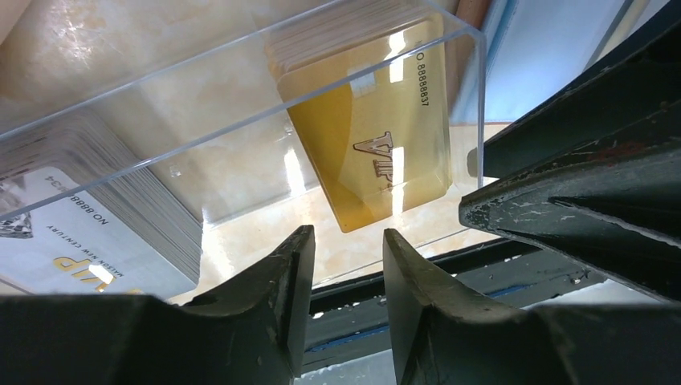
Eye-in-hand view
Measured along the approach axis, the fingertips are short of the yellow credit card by 0.023 m.
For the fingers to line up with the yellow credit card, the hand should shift 0.010 m to the right.
